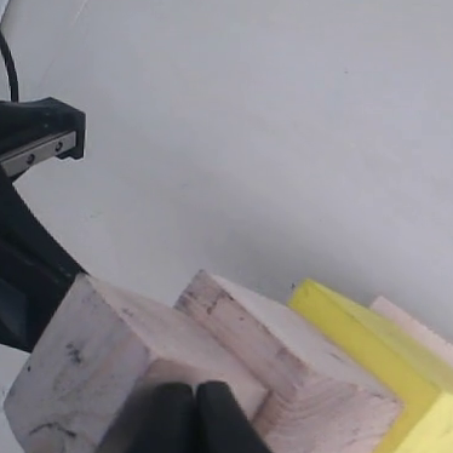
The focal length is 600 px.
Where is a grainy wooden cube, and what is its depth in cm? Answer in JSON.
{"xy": [112, 344], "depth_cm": 12.1}
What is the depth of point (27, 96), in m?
0.758
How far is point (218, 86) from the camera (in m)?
0.496
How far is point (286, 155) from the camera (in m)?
0.420
